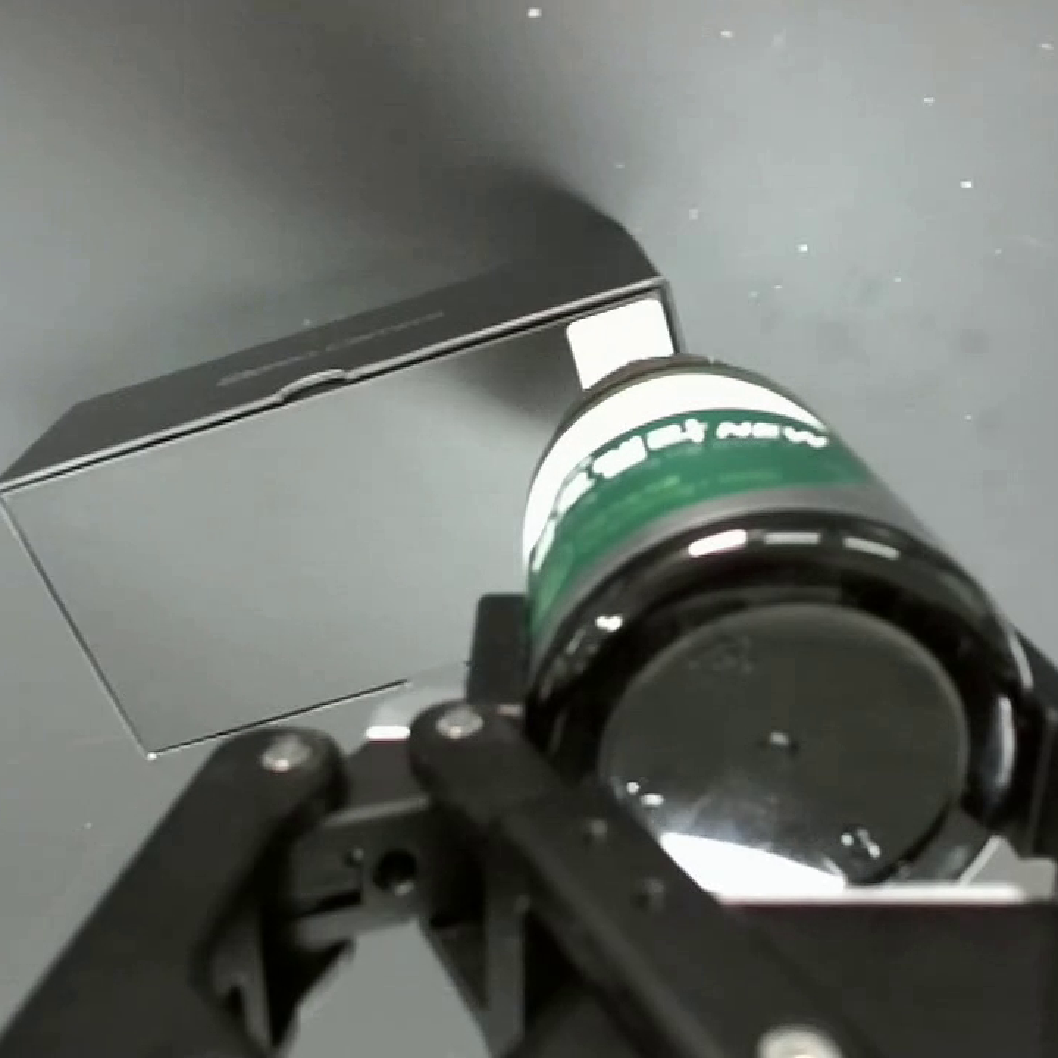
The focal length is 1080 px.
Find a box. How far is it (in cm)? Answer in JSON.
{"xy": [265, 504], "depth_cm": 31.3}
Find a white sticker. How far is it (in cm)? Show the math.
Pixel: (625, 335)
Edge pixels: (573, 356), (668, 325)
Size in the image = sqrt((668 - 573)^2 + (356 - 325)^2) = 100 px
Physical size ≈ 2.7 cm
Depth = focal length * physical size / size in the image = 1080 * 2.7 / 100 = 29.2 cm
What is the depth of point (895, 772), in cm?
14.0
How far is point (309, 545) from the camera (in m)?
0.319
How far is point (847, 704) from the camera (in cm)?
13.7
